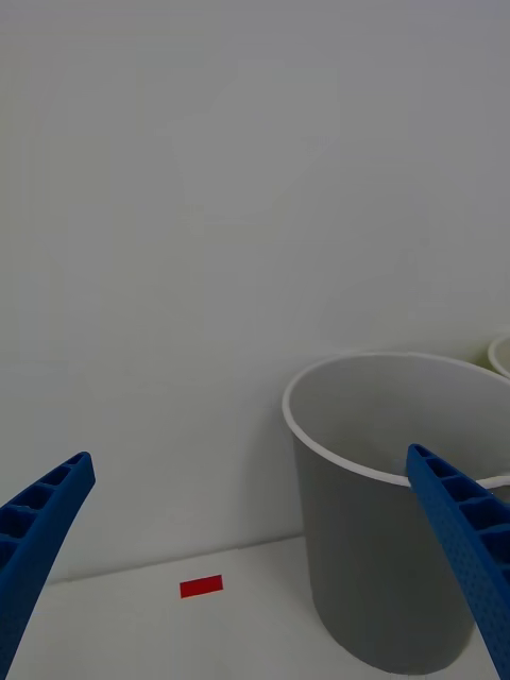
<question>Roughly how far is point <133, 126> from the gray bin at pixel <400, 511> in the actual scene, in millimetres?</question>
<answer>About 345 millimetres, straight-line.</answer>
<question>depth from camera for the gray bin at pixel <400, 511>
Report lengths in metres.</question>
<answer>The depth is 0.278 metres.</answer>
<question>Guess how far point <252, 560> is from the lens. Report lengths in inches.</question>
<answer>About 19.1 inches.</answer>
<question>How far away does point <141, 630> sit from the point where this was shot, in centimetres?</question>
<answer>Looks like 41.3 centimetres.</answer>
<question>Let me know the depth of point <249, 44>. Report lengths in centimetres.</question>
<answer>Estimated at 31.9 centimetres.</answer>
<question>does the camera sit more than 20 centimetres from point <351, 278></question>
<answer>yes</answer>
